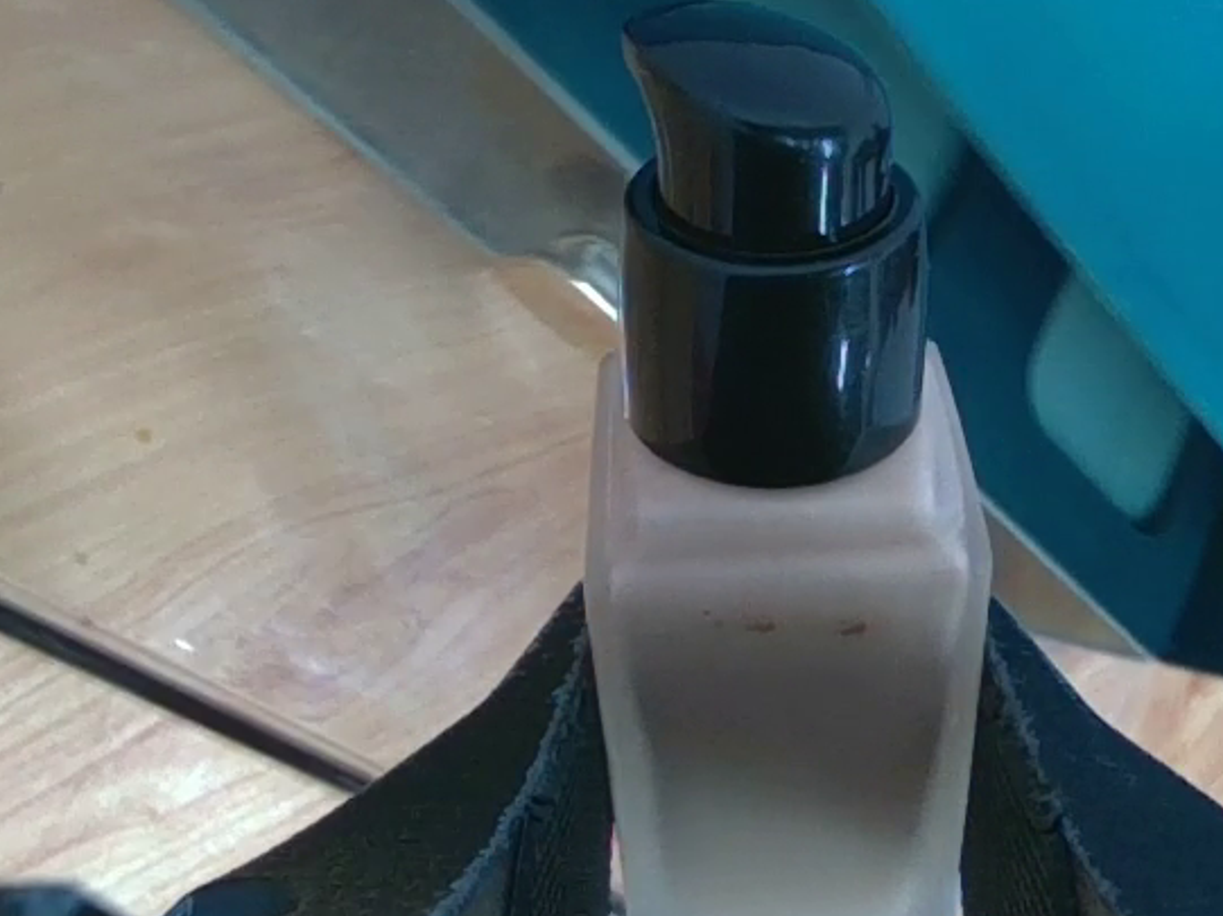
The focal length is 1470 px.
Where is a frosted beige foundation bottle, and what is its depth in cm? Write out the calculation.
Position in the image: (781, 519)
Opposite edges: (589, 527), (977, 499)
Apparent span = sqrt((977 - 589)^2 + (527 - 499)^2) = 389 px
Physical span ≈ 3.1 cm
Distance = focal length * physical span / apparent span = 1470 * 3.1 / 389 = 11.7 cm
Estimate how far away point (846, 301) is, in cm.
10.6
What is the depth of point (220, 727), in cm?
28.8
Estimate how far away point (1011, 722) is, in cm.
10.8
